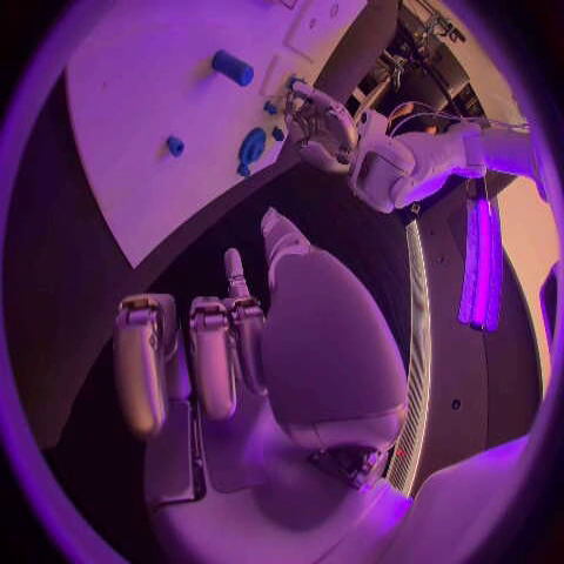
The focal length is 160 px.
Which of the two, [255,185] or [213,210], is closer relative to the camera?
[213,210]

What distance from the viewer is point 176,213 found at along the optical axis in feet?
0.646

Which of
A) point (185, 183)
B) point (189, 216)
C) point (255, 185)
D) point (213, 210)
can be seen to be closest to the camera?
point (185, 183)

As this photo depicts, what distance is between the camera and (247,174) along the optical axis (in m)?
0.277

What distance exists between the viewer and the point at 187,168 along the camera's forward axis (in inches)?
6.15

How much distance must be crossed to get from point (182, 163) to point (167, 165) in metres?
0.023

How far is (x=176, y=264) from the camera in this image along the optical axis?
29.9cm

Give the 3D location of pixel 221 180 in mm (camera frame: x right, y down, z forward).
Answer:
(-99, -144, 248)

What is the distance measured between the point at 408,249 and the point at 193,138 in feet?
8.924

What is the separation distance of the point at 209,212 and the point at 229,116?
0.182m

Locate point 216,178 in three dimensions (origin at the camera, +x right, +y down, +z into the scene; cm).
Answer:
(-10.1, -13.8, 23.1)

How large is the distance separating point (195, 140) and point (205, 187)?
3.46 inches

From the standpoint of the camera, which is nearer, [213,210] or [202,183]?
[202,183]

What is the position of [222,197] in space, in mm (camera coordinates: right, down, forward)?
(-119, -145, 313)

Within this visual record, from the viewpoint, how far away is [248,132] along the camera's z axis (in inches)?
8.26

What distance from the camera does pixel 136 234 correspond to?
0.145 m

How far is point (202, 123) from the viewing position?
0.126 m

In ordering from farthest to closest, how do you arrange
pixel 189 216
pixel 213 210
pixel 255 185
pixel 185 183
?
pixel 255 185, pixel 213 210, pixel 189 216, pixel 185 183

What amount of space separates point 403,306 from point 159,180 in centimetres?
185.1

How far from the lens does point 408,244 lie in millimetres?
1932

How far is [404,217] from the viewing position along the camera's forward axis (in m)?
2.203

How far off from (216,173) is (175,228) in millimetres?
97
